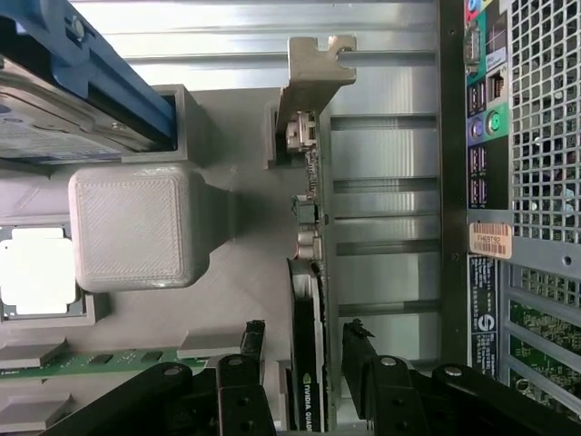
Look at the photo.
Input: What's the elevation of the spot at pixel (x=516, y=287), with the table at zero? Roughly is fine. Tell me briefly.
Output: Its height is 32 millimeters.
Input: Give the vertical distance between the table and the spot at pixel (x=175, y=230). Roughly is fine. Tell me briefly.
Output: It's 142 millimeters up.
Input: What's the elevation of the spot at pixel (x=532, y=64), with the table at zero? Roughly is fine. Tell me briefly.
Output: It's 73 millimeters up.
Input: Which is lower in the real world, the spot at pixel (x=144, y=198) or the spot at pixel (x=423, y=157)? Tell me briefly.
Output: It's the spot at pixel (x=423, y=157).
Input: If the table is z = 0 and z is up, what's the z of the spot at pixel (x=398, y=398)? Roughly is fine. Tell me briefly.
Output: Its height is 144 millimeters.
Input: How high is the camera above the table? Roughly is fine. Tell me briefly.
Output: It's 223 millimeters up.
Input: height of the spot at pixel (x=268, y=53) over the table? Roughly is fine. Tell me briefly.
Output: It's 0 millimeters up.
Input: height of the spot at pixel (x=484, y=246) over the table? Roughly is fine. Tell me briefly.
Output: Its height is 36 millimeters.
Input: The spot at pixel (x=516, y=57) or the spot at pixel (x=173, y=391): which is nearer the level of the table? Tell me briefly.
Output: The spot at pixel (x=516, y=57) is lower.
